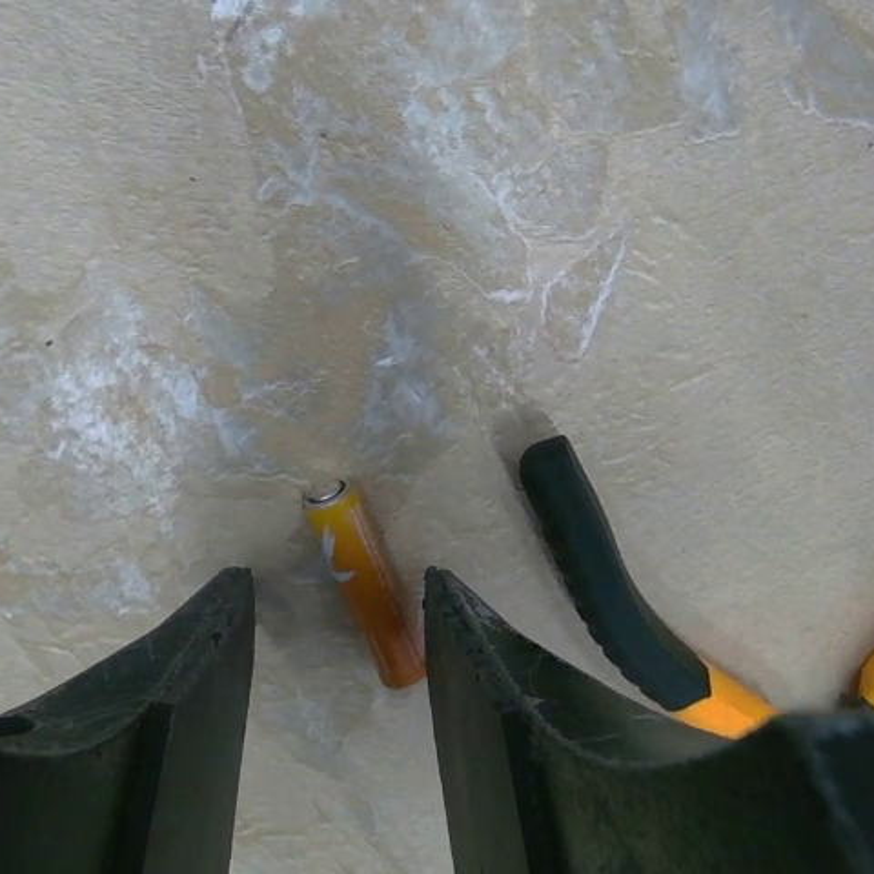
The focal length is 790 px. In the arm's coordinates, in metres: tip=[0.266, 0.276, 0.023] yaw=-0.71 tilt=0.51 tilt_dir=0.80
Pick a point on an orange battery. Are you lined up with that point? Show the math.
Orange battery: pixel (343, 527)
Where the gripper would land: (339, 587)
Offset right in the image ~ 0.000 m
Offset up in the image ~ 0.013 m
Image right, in the arm's axes = (cos(yaw), sin(yaw)) = (cos(-0.71), sin(-0.71)) = (0.758, -0.652)
Image up, in the arm's axes = (-sin(yaw), cos(yaw)) = (0.652, 0.758)
Move = offset right * image right + offset up * image up = 0.000 * (0.758, -0.652) + 0.013 * (0.652, 0.758) = (0.008, 0.010) m
New position = tip + move = (0.266, 0.276) + (0.008, 0.010) = (0.274, 0.286) m
Length of the move = sqrt(0.008**2 + 0.010**2) = 0.013 m
Lined up (within 0.02 m)? 0.013 < 0.02, so yes
